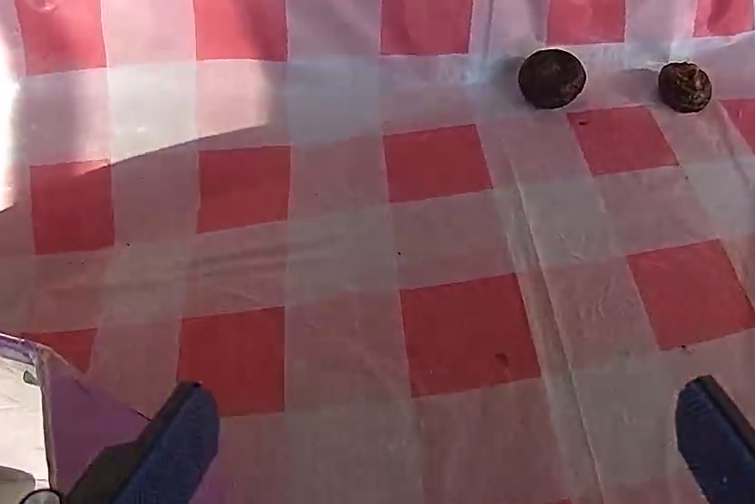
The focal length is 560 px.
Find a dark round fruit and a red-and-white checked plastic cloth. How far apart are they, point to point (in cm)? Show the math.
Dark round fruit: pixel (550, 79), depth ≈ 33.1 cm
Red-and-white checked plastic cloth: pixel (225, 132), depth ≈ 31.7 cm
Offset across the image ≈ 19.9 cm
Depth offset = 33.1 − 31.7 = 1.4 cm
Total distance = √(offset across the image² + depth offset²) = √(19.9² + 1.4²) = 19.9 cm
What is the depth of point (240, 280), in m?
0.28
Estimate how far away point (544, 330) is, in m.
0.25
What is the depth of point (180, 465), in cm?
8.7
